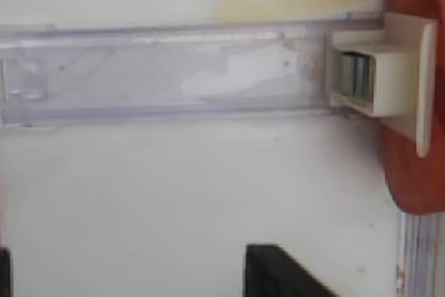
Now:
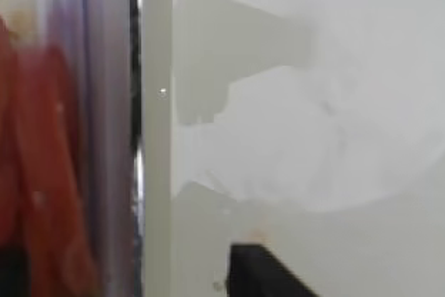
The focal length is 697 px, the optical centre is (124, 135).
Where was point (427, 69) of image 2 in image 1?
out of view
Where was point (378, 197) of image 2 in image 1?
out of view
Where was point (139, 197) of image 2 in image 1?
out of view
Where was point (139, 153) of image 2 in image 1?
out of view
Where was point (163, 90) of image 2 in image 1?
out of view
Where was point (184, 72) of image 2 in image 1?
out of view
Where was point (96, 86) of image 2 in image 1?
out of view
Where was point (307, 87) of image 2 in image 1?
out of view
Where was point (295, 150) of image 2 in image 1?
out of view
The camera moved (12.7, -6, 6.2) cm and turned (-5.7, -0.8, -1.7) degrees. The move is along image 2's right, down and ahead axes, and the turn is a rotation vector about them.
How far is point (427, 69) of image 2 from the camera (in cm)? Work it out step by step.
In image 1: out of view, so can't triangulate
Estimated depth ≈ 17.2 cm
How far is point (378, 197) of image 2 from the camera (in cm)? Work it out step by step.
In image 1: out of view, so can't triangulate
Estimated depth ≈ 18.3 cm
